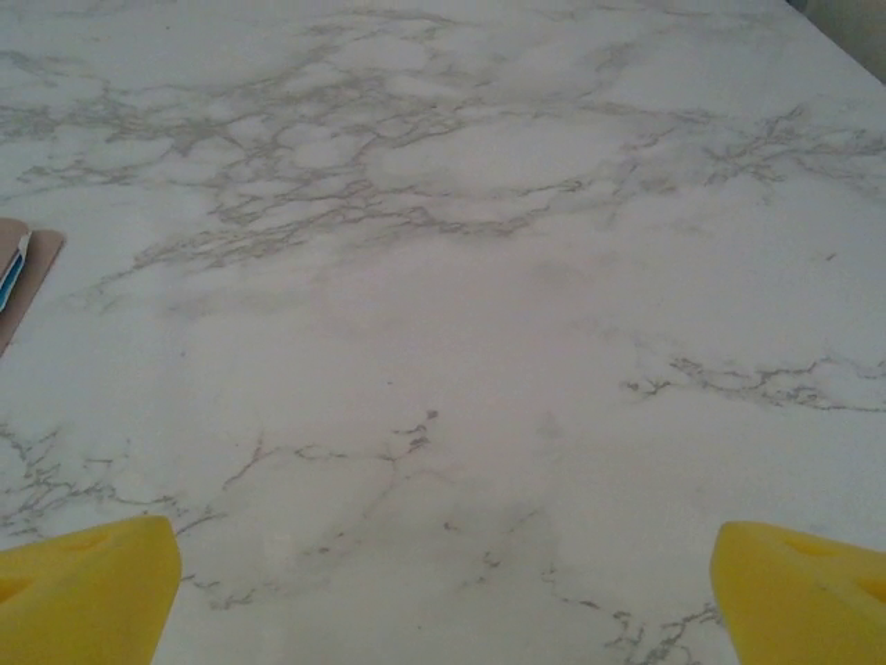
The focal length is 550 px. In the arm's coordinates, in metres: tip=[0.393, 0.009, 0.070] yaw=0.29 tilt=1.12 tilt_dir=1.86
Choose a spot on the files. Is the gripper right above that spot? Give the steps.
Files: at (11, 275)
Where the gripper would land: (447, 623)
Error right in the image ≈ -0.164 m
Error up in the image ≈ 0.114 m
Image right, in the arm's axes = (cos(yaw), sin(yaw)) = (cos(0.29), sin(0.29)) = (0.958, 0.286)
Image up, in the arm's axes = (-sin(yaw), cos(yaw)) = (-0.286, 0.958)
Move = error right × image right + error up × image up = -0.164 × (0.958, 0.286) + 0.114 × (-0.286, 0.958) = (-0.190, 0.062) m
New position = tip + move = (0.393, 0.009) + (-0.190, 0.062) = (0.203, 0.071) m
Distance to move = √((-0.190)² + 0.062²) = 0.200 m
Lined up (within 0.02 m)? 0.200 ≥ 0.02, so no
